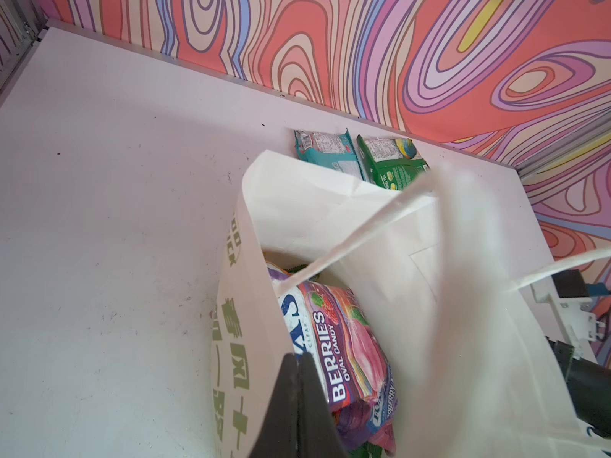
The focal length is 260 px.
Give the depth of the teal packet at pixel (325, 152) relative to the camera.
Its depth is about 47.1cm.

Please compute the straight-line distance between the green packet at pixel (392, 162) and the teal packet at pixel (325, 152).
Roughly 15.0cm in a straight line.

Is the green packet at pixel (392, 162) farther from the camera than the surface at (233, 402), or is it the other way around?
The green packet at pixel (392, 162) sits farther back.

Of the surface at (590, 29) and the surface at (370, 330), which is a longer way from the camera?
Looks like the surface at (590, 29).

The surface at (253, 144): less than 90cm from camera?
yes

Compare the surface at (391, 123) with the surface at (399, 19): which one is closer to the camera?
The surface at (399, 19) is the nearer one.

